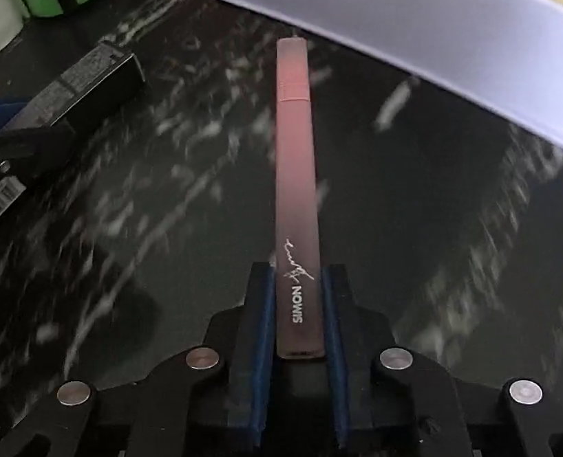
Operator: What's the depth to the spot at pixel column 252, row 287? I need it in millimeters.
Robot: 109 mm
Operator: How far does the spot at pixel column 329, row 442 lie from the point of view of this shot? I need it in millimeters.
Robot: 113 mm
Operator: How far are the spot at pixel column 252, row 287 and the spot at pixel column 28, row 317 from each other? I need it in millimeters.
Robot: 95 mm
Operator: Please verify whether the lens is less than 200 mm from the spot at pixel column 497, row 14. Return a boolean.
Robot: true
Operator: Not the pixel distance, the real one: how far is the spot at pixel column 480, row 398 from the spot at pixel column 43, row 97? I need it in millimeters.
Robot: 195 mm
